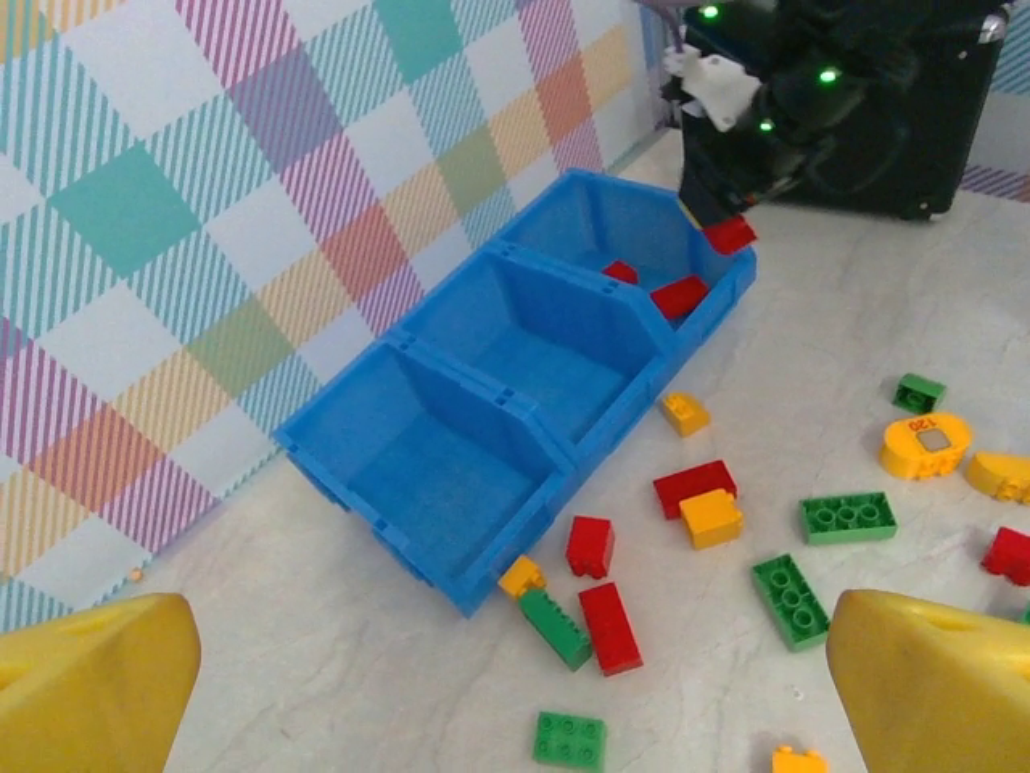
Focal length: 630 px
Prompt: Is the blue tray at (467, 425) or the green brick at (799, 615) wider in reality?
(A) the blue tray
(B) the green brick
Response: (A)

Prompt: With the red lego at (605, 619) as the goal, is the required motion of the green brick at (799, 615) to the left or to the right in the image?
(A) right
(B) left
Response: (B)

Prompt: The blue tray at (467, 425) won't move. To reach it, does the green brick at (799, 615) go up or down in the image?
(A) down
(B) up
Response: (B)

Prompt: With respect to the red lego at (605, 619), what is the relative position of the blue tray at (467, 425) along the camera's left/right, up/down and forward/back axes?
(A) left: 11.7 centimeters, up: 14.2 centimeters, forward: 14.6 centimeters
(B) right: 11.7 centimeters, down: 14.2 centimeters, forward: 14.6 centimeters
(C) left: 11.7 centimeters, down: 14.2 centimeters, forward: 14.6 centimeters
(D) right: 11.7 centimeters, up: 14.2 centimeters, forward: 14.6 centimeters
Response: (A)

